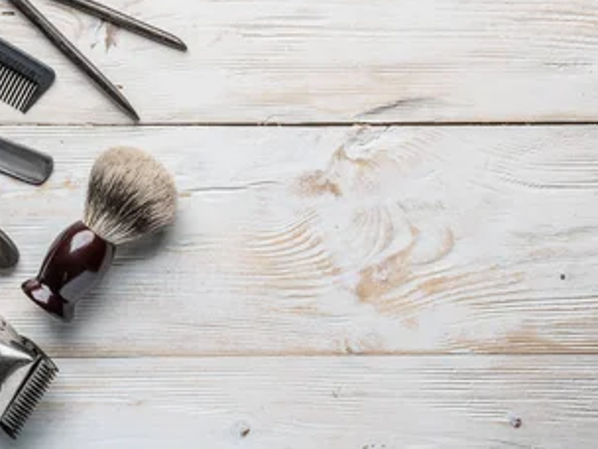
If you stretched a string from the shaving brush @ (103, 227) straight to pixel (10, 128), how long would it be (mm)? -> I get 94 mm.
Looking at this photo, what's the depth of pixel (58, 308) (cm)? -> Maybe 121.9 cm.
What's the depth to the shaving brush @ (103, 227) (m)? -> Close to 1.217 m.
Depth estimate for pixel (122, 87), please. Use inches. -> The depth is 49.6 in.
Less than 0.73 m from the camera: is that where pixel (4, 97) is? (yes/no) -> No
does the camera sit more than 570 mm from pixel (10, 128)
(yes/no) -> Yes
